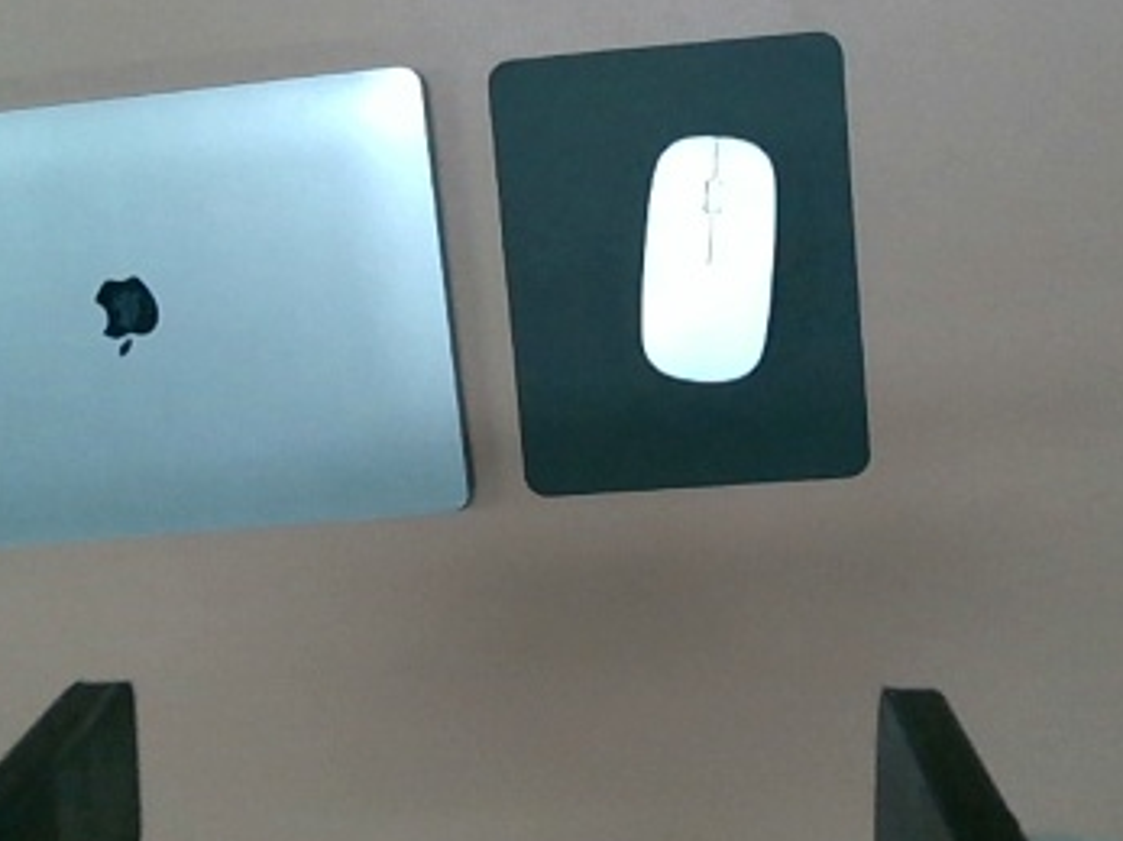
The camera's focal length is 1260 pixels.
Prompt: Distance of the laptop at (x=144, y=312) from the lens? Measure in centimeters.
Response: approx. 59.8 centimeters

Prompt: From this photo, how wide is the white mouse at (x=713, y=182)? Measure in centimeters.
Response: approx. 5.8 centimeters

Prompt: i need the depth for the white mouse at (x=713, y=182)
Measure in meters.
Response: approx. 0.574 meters

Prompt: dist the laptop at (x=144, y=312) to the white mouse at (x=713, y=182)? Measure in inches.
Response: approx. 10.9 inches

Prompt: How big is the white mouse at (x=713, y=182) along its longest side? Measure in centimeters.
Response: approx. 11.2 centimeters

